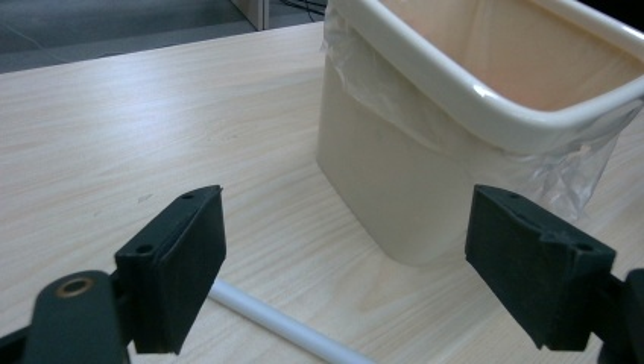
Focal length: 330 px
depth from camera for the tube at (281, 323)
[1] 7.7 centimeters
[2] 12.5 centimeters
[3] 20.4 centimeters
3
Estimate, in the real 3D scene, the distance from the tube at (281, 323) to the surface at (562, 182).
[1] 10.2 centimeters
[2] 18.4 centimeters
2
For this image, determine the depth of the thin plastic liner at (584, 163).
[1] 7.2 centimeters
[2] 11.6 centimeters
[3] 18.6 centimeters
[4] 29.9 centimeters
3
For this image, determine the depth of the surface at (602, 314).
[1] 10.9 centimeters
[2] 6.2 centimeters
2
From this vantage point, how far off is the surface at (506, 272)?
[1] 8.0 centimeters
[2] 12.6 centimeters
1
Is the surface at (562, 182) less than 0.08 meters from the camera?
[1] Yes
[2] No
2
